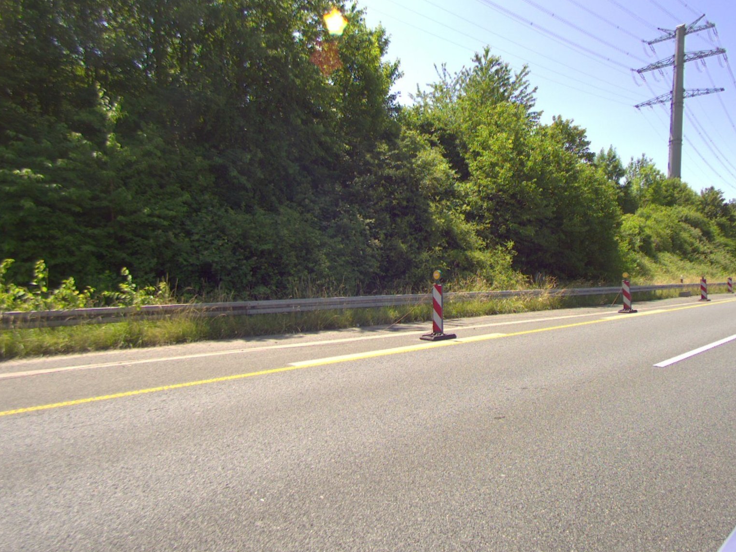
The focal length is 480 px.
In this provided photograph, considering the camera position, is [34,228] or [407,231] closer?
[34,228]

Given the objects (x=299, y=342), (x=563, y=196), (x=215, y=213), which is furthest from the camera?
(x=563, y=196)

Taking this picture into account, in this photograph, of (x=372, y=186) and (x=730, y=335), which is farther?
(x=372, y=186)

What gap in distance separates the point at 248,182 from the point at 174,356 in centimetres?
934

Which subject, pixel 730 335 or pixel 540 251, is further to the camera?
pixel 540 251

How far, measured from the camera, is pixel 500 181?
73.8ft

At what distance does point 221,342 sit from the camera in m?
10.2

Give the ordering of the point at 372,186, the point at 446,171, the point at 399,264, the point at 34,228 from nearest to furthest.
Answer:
the point at 34,228 → the point at 399,264 → the point at 372,186 → the point at 446,171

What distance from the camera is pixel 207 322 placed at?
35.9 feet

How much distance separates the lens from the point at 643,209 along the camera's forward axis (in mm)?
49336

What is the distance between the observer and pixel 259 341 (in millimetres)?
10256

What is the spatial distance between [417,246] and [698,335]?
418 inches

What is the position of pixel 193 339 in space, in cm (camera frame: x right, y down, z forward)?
(-372, 129, 1038)

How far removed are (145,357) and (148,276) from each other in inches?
195

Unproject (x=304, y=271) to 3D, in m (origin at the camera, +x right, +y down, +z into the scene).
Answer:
(-1.82, -0.12, 13.99)

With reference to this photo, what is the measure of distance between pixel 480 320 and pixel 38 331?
10887 mm

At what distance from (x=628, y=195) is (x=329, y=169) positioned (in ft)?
155

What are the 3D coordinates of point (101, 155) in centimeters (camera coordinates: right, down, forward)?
(-696, -304, 1276)

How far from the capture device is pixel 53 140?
505 inches

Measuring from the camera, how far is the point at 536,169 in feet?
75.5

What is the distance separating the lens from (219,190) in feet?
54.3

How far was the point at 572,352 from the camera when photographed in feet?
28.5

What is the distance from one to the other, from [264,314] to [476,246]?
12094 mm
